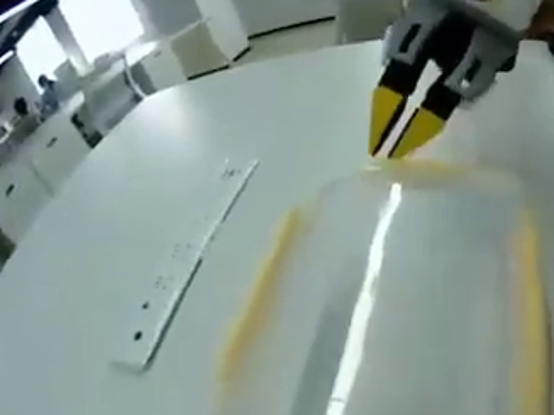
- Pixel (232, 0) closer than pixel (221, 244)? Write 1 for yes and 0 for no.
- 0
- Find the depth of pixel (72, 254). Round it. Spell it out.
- Fifty centimetres.
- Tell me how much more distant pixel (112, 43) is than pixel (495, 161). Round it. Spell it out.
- Four hundred forty-four centimetres.
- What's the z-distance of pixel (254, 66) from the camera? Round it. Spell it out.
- Eighty-three centimetres.
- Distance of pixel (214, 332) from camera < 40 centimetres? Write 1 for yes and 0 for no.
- 1
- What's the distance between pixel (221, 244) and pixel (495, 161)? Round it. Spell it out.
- Twenty-nine centimetres.
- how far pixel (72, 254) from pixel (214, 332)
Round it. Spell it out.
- Thirty-five centimetres.
